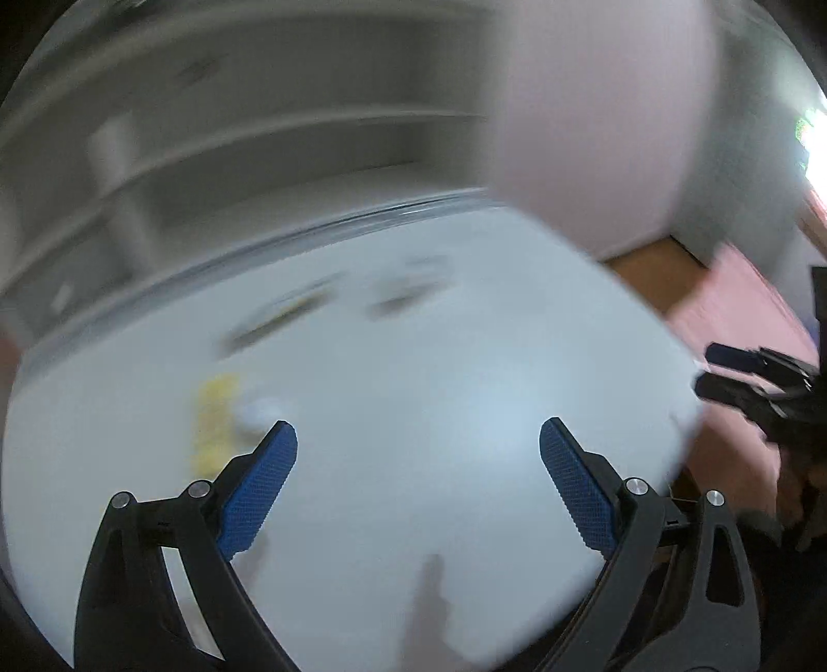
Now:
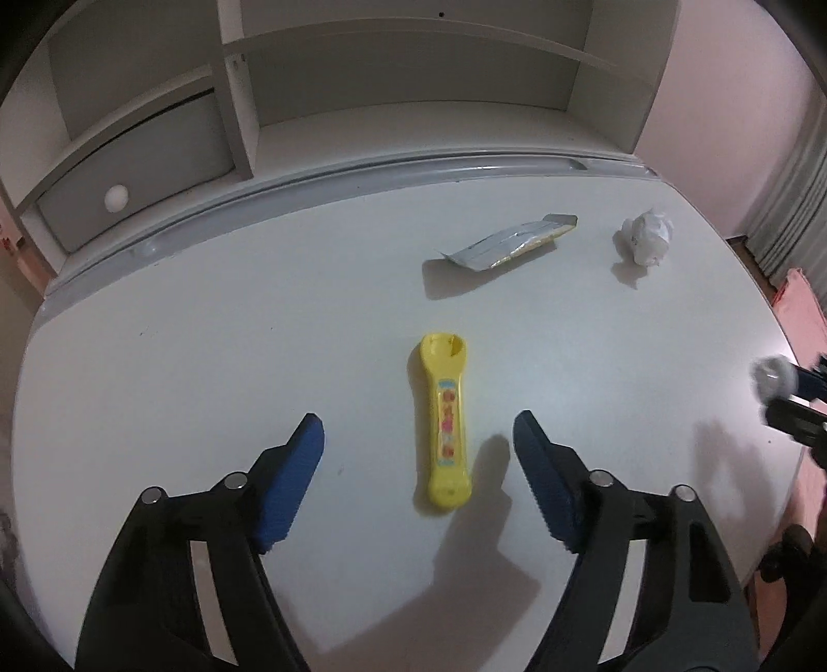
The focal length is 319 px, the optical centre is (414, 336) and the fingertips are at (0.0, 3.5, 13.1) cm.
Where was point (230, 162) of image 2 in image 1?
[129, 268]
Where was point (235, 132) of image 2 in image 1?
[128, 247]
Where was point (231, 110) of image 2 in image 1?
[124, 231]
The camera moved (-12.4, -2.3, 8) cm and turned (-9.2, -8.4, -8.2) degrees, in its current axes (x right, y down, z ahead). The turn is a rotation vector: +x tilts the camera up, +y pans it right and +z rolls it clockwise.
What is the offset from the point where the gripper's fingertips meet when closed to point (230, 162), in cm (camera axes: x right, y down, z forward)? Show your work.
In image 1: (129, 268)
Lens distortion: too large to triangulate
Depth ≈ 21.2 cm
Right of the camera ≈ -16.0 cm
Down from the camera ≈ -15.1 cm
Offset = (right, down, depth) − fingertips = (-16.0, -15.1, 21.2) − (0.0, 3.5, 13.1) = (-16.0, -18.6, 8.1) cm
If I closed now, would that point be between the fingertips? no
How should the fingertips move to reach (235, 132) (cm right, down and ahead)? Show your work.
In image 1: (128, 247)
Lens distortion: significant, but it mostly cancels in the depth
With the camera's turn undone = (128, 247) rotated by (9.2, 8.4, 8.2) degrees = (206, 166)
Parallax in y = 166 − 132 = 34 px
Pixels from centre = 166 − 336 = -170 px
Depth = (focal length × move down − pixels from centre × move ahead) / parallax = (319 × (-2.3) − (-170) × 8) / 34 = (-733.7 − (-1360)) / 34 = 626.3 / 34 = 18.4 cm
Right of the camera ≈ -14.2 cm
Down from the camera ≈ -16.1 cm
Offset = (right, down, depth) − fingertips = (-14.2, -16.1, 18.4) − (0.0, 3.5, 13.1) = (-14.2, -19.6, 5.3) cm
If I closed now, would that point be between the fingertips? no
